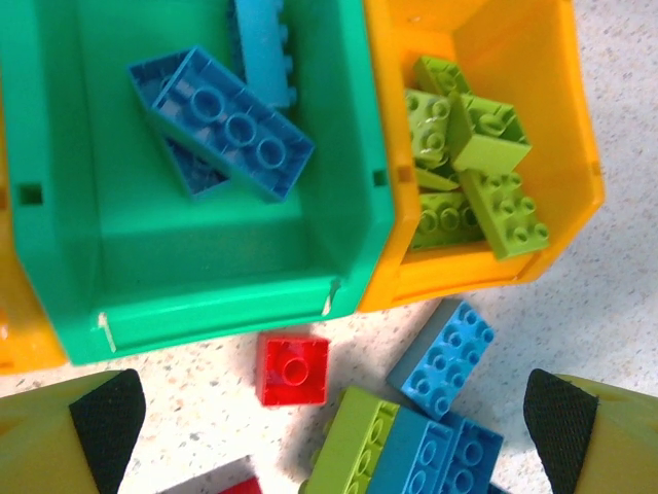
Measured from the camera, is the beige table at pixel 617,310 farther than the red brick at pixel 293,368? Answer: yes
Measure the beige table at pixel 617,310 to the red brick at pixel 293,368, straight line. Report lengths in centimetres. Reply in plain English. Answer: Roughly 26.3 cm.
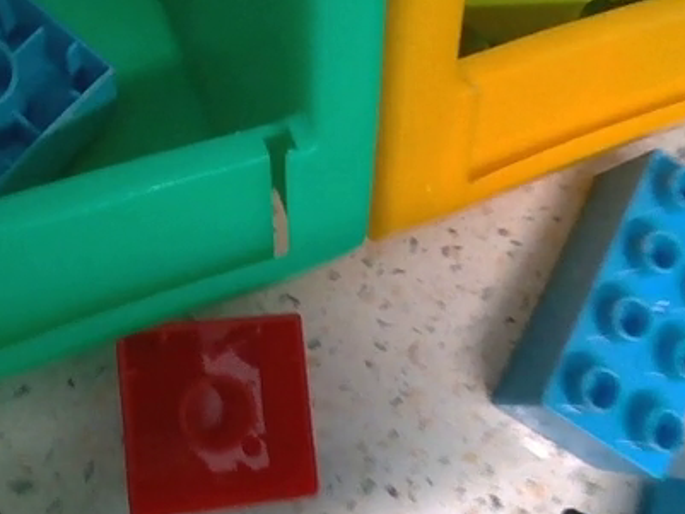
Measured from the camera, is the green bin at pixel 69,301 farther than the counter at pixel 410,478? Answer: no
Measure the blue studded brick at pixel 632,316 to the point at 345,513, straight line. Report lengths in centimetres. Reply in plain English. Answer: Roughly 7.1 cm.
